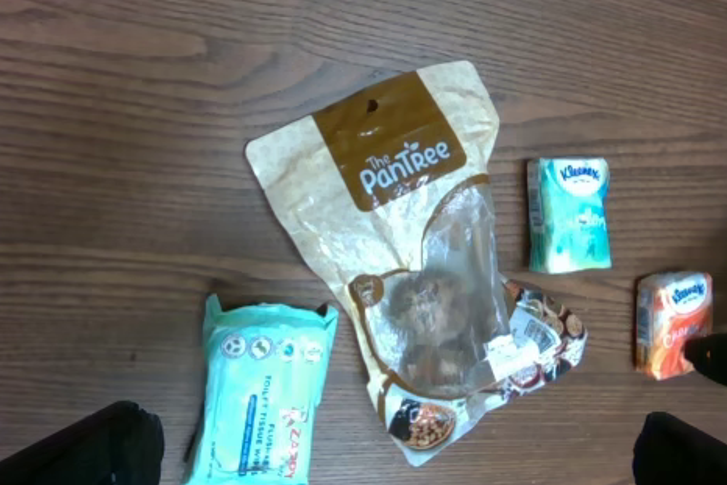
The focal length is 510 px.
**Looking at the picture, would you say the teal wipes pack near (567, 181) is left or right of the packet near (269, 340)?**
Right

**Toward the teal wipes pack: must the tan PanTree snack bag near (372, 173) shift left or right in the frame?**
Right

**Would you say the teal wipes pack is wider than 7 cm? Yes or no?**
No

